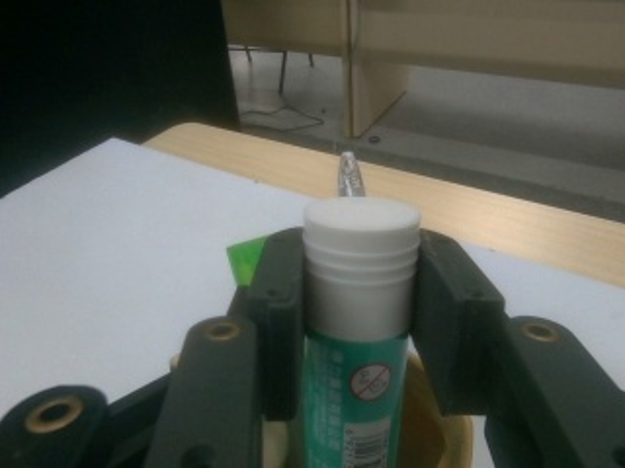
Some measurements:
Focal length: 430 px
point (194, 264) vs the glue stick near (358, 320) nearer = glue stick near (358, 320)
